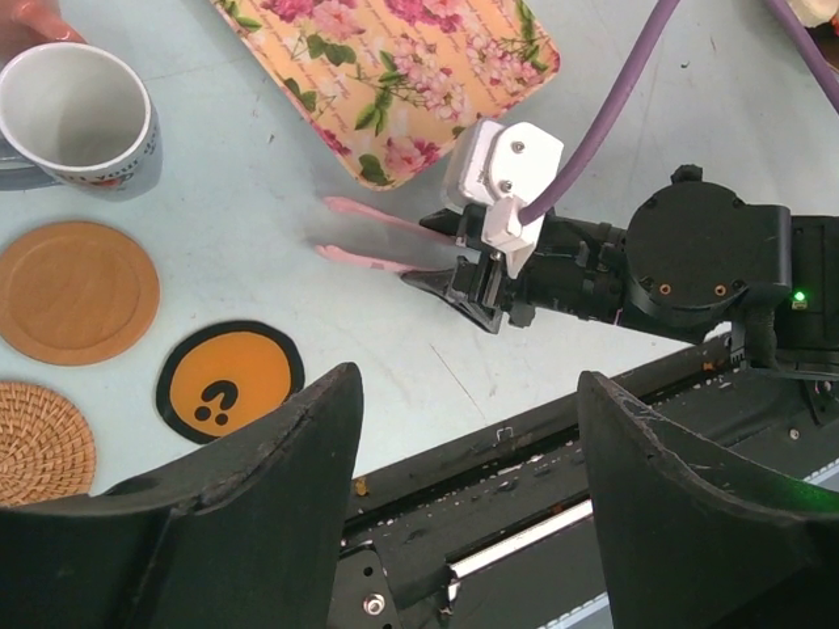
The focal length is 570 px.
[request] If this photo were cropped to just its left half, would most of the wooden coaster at (74,285) survive the crop?
[reply] yes
[request] Were the mug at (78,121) dragged directly away from the gripper, would it drift left or right in this view?
[reply] left
[request] Would telling the robot to swing its gripper rightward in the camera frame send it away from it or toward it, with respect to the mug?
[reply] away from it
[request] Which way should the orange-and-black coaster at (231,374) slide to get closer to the centre of the photo, left or right?
[reply] right
